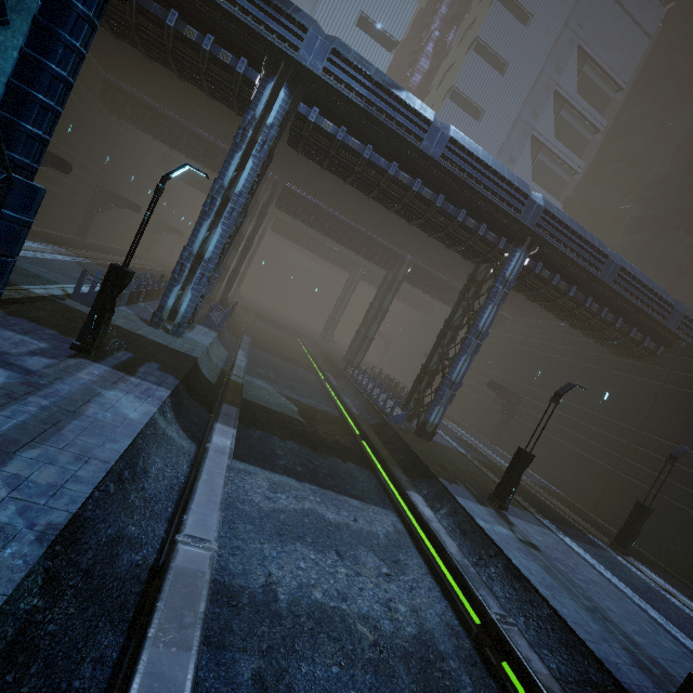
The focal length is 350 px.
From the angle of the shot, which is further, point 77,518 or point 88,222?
point 88,222

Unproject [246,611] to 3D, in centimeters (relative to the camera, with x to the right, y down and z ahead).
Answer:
(-163, 430, 563)

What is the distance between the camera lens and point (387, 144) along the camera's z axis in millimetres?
15156

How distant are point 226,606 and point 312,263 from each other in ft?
234

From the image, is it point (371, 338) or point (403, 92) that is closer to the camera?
point (403, 92)

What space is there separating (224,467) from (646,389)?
25691mm

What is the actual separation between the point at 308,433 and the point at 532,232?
48.1ft

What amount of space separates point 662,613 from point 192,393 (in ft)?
55.4

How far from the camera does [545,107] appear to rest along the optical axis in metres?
43.4

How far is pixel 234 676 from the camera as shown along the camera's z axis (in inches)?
183

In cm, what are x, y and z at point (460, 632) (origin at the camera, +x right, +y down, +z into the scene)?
(248, 623, 754)

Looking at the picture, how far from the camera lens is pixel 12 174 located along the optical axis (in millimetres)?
2691

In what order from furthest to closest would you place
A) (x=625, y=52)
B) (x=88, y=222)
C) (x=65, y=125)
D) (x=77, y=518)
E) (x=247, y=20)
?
(x=625, y=52) > (x=88, y=222) > (x=65, y=125) > (x=247, y=20) > (x=77, y=518)

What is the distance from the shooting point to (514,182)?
54.8 feet

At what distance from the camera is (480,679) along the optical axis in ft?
21.6

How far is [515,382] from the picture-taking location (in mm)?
31328

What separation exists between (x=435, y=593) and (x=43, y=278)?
1755 cm

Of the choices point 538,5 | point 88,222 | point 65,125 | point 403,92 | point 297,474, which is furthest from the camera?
point 538,5

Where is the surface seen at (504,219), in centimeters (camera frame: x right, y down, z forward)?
(781, -631, 1717)

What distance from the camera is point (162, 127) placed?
25.9m

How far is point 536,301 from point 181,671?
22624 millimetres

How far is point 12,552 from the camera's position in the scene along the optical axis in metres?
3.74

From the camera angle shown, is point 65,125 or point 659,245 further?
point 659,245
